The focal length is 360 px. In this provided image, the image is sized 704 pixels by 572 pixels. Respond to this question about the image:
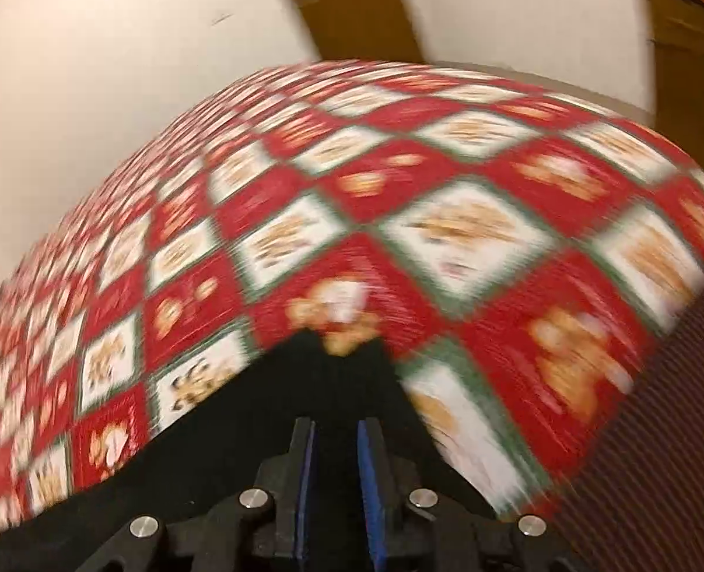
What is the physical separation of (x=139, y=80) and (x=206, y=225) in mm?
2010

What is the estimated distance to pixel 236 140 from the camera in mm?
501

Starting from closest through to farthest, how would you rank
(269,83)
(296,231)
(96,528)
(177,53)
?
(96,528)
(296,231)
(269,83)
(177,53)

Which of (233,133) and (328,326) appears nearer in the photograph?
(328,326)

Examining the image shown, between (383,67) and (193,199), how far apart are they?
0.42 metres

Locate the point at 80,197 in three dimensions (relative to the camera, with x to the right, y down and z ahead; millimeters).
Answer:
(-1603, -604, 1664)

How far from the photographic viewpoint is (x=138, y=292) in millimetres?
299

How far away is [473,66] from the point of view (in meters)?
2.06

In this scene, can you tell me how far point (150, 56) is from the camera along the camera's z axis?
1529 millimetres

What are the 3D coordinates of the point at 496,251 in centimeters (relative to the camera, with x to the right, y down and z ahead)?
(8.0, -2.1, 18.9)

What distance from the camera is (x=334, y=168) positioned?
32.0cm

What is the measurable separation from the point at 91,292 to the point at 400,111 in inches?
16.90

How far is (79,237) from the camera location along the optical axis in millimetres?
615

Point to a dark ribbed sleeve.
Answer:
(690, 413)

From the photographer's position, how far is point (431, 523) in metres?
0.06

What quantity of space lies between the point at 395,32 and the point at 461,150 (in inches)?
100.84

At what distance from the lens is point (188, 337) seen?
0.22 meters

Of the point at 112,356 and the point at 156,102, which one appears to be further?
the point at 156,102
